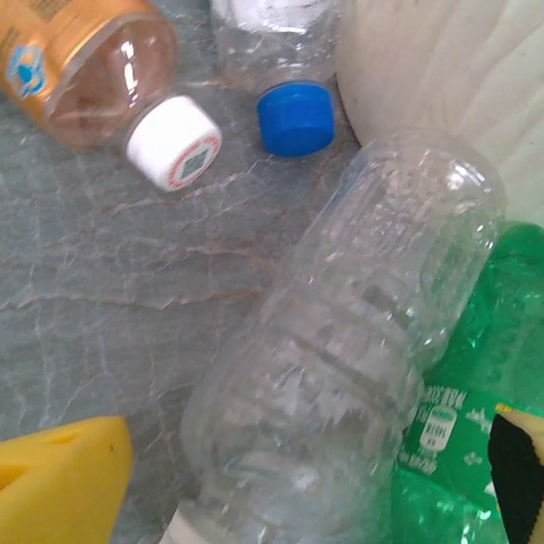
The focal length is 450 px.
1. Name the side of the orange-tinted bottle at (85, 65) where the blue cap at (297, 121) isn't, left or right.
left
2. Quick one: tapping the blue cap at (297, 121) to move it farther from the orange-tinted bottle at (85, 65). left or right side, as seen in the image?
left
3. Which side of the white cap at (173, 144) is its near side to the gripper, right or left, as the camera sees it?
right
